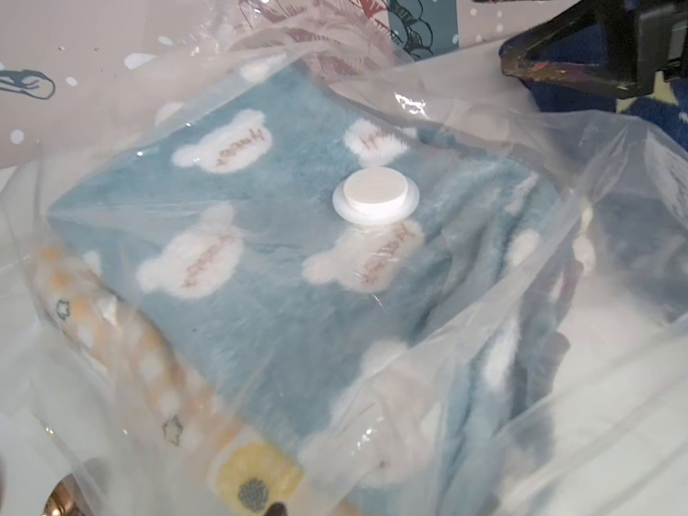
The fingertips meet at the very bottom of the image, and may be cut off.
Prompt: Tool tip moves 7 cm along its heading. Still short of the folded light blue blanket seen at (298, 267) afterwards?
Response: yes

Prompt: Give the horizontal offset in the image from the fingertips to the folded light blue blanket seen at (298, 267). (in centimeters) Round it.
Response: left 5

Prompt: Before grasping the beige patterned cloth seen at (138, 360), does the gripper need to go left?
Response: yes

